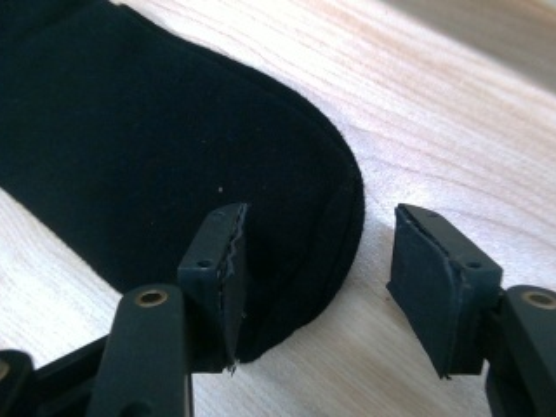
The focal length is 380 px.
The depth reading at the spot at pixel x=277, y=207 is 0.105 m.
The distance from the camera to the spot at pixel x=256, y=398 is 0.118 m.
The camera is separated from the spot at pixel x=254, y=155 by 0.112 m.
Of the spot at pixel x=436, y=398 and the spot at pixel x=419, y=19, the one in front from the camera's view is the spot at pixel x=436, y=398.
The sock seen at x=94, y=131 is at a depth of 0.143 m.
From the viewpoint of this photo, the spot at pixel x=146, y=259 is 0.119 m away.
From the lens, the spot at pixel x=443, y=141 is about 0.121 m away.
